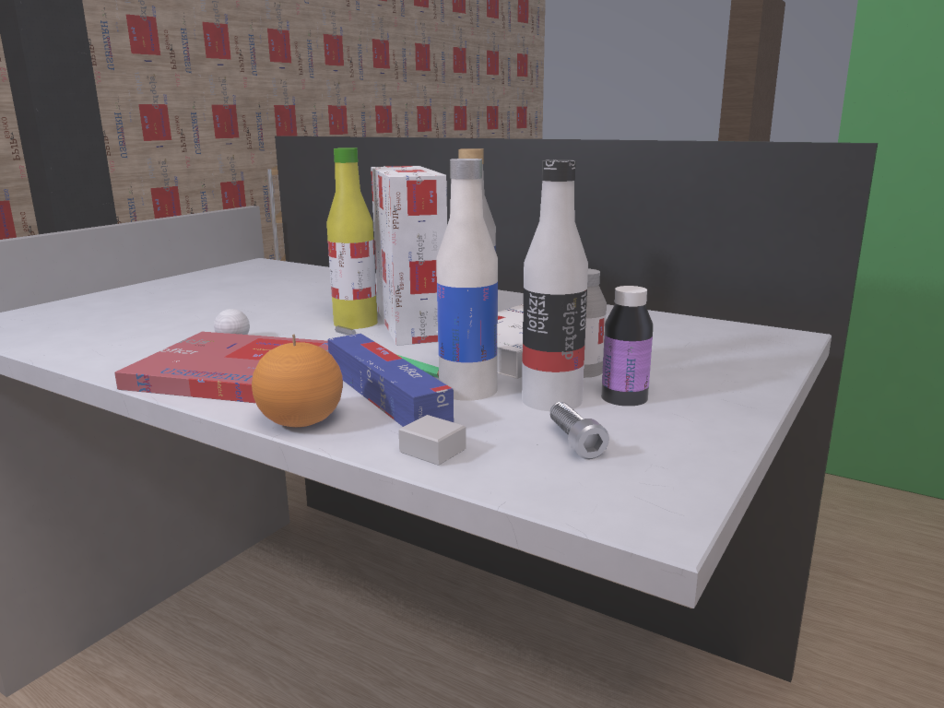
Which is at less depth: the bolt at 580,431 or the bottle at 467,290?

the bolt

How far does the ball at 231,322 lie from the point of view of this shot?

approx. 89.5 cm

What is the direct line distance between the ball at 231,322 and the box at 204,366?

approx. 13.4 cm

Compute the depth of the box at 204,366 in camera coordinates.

approx. 77.2 cm

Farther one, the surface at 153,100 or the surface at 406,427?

the surface at 153,100

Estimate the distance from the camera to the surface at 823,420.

approx. 105.3 cm

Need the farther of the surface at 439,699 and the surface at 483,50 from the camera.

the surface at 483,50

